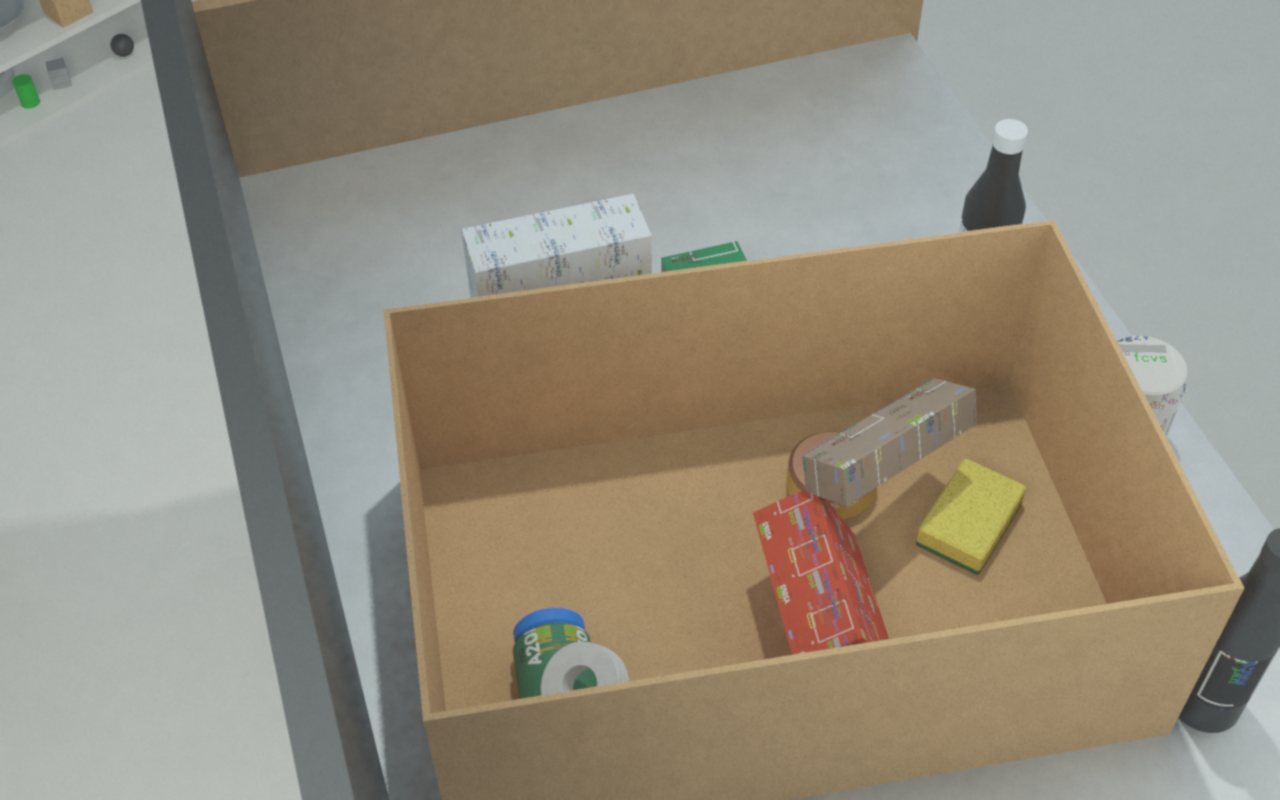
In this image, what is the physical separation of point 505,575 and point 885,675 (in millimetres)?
408

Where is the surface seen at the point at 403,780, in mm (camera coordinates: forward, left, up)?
(1281, 195, -314)

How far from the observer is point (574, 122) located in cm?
182.7

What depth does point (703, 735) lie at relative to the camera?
1157mm

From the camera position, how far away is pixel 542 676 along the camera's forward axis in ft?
4.153

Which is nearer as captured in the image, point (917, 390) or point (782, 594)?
point (782, 594)

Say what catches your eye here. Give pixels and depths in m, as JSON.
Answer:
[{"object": "box", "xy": [818, 575], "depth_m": 1.282}]

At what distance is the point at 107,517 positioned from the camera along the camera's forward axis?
2228mm

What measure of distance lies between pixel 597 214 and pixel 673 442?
237 millimetres

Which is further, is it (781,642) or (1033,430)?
(1033,430)

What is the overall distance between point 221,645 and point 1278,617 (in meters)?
1.394

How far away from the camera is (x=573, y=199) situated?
1.740m

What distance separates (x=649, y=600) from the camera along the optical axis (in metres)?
1.389

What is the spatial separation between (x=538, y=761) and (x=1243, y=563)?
69.0 centimetres

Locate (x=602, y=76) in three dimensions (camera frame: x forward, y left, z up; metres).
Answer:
(1.829, 0.044, 0.381)

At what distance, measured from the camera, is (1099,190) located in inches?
104.60

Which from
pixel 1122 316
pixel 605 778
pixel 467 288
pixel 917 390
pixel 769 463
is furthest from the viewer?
pixel 1122 316

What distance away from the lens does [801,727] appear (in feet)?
3.855
